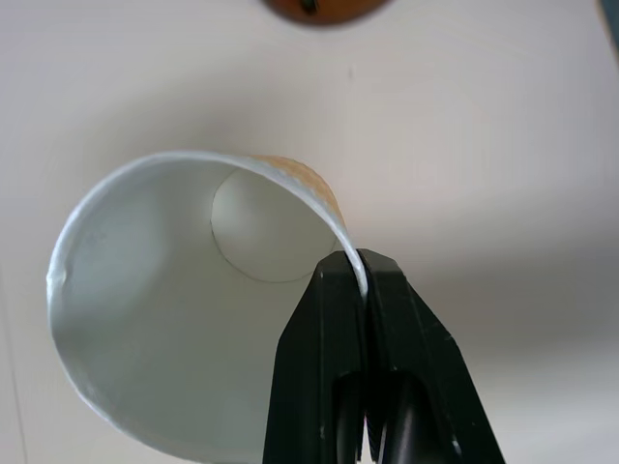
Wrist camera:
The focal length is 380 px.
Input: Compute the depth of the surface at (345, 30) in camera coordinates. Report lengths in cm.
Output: In this image, the depth of the surface at (345, 30) is roughly 21.9 cm.
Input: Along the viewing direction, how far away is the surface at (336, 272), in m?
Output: The estimated depth of the surface at (336, 272) from the camera is 0.077 m.
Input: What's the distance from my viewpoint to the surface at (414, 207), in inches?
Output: From the lens, the surface at (414, 207) is about 8.3 in away.
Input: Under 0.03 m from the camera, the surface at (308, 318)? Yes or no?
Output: no
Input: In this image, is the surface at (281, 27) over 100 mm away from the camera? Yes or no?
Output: yes
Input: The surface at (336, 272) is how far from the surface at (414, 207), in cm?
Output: Measured point to point, the surface at (414, 207) and the surface at (336, 272) are 14.7 cm apart.
